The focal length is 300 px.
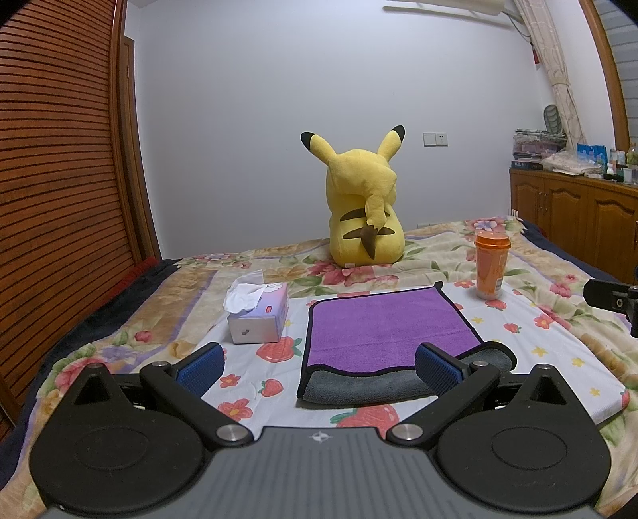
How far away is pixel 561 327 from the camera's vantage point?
1.353 ft

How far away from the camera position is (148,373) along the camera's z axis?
8.3cm

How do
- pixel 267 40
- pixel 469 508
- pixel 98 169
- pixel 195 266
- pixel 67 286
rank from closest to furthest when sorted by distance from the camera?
pixel 469 508, pixel 67 286, pixel 98 169, pixel 195 266, pixel 267 40

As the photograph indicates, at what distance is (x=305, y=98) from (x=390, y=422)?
1805 millimetres

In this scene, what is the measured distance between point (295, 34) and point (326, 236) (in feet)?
4.546

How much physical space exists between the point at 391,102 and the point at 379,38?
1.567ft

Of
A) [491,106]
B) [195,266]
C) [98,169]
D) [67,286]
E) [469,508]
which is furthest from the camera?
[491,106]

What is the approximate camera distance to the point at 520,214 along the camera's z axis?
170.7 cm

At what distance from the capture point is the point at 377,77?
1.543 metres

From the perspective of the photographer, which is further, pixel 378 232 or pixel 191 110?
pixel 191 110

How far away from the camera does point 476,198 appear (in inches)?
71.40

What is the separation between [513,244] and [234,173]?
5.235 feet

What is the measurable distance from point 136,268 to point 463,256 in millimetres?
1071

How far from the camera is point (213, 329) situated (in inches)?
22.51

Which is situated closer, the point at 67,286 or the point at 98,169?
the point at 67,286

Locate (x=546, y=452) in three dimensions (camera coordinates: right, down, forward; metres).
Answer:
(0.049, 0.038, 0.042)

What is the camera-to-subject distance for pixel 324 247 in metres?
1.082

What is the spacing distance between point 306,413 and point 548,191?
1.834m

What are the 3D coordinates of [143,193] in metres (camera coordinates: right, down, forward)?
(-1.198, -0.561, 1.683)

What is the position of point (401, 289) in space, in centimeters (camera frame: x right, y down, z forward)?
(19.1, 3.2, 69.7)

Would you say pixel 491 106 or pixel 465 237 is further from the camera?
pixel 491 106

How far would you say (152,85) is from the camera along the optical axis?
1.484 m

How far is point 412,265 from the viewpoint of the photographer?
849 millimetres
